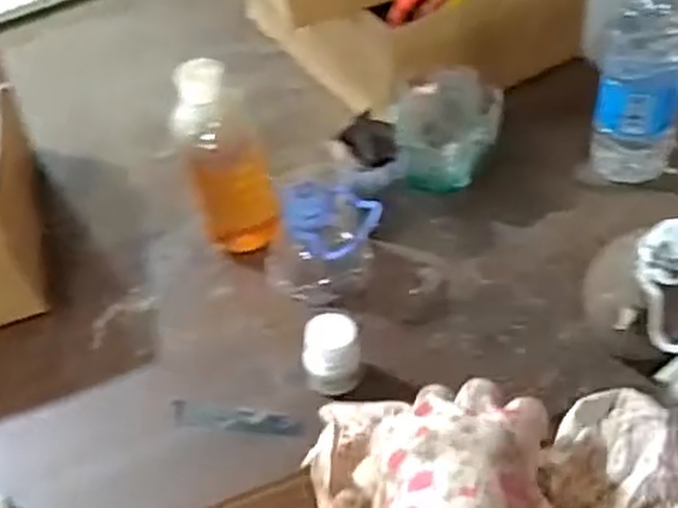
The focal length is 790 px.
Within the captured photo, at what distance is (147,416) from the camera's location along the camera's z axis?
59.3cm

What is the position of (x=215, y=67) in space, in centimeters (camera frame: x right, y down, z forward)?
(-8.7, -13.2, 56.8)

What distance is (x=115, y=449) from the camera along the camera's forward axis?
0.576 meters

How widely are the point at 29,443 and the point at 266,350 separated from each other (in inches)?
7.29

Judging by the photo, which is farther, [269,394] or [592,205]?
[592,205]

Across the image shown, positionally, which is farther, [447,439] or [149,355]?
[149,355]

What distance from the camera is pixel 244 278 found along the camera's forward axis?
0.671 m

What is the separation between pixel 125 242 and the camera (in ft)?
2.334

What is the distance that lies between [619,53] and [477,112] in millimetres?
120

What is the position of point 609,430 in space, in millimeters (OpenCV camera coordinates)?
(148, 97, 428)

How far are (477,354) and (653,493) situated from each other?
21.5 cm

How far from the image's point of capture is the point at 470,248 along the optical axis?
67.3cm

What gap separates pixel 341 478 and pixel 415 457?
68 mm

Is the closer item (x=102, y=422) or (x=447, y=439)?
(x=447, y=439)

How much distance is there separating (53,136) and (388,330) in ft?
1.671

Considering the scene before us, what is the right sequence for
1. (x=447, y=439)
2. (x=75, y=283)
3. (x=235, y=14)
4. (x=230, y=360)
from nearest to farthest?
(x=447, y=439) < (x=230, y=360) < (x=75, y=283) < (x=235, y=14)

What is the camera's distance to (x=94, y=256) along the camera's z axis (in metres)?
0.708

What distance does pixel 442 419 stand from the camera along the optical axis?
0.393m

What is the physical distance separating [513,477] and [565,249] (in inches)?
12.89

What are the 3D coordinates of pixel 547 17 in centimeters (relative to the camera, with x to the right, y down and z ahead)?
(18.7, -21.2, 71.7)

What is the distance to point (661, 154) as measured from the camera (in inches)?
27.48

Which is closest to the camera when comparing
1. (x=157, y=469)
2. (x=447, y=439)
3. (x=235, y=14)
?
(x=447, y=439)

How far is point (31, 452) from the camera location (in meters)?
0.568
